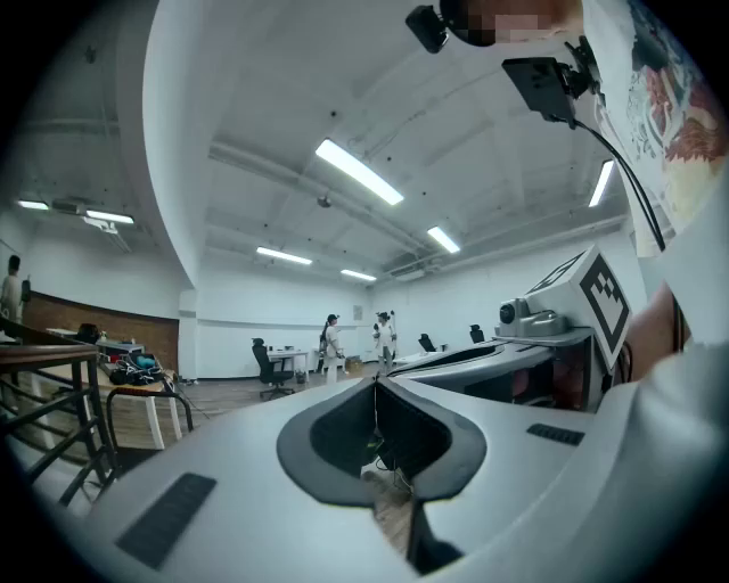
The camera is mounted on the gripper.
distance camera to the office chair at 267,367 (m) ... 2.75
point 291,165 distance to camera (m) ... 2.19
